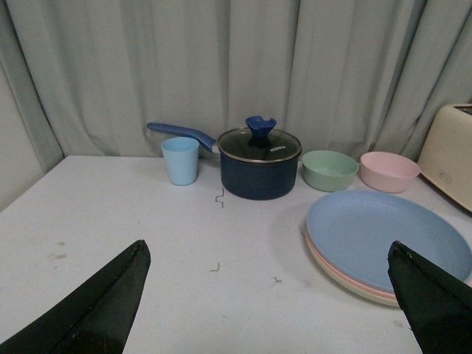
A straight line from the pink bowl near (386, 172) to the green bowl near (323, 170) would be 14.4 cm long.
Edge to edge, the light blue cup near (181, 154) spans 6.5 cm.
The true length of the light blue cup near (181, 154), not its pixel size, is 10.2 cm.
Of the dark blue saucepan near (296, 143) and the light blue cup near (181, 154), the dark blue saucepan is taller.
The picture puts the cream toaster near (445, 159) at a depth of 59.8 cm.
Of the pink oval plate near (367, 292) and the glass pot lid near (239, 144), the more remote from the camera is the glass pot lid.
